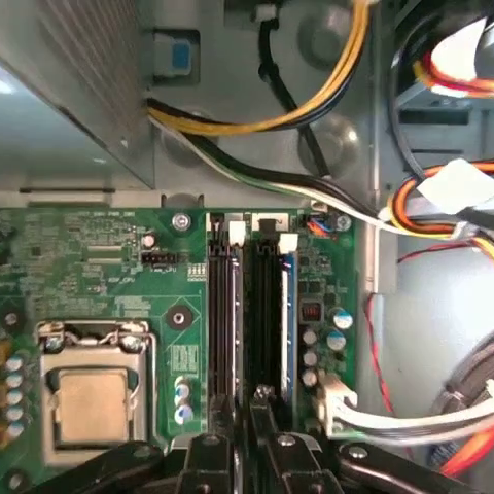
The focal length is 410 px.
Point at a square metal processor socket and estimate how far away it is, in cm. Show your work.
Position in the image: (92, 395)
Edge pixels: (92, 368), (92, 444)
Span in pixels = 444 − 368 = 76 px
Real span ≈ 3.4 cm
Distance from the camera = focal length × real span / span in pixels = 410 × 3.4 / 76 = 18.3 cm
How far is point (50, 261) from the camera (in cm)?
18.3
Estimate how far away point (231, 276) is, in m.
0.179
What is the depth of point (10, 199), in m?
0.187
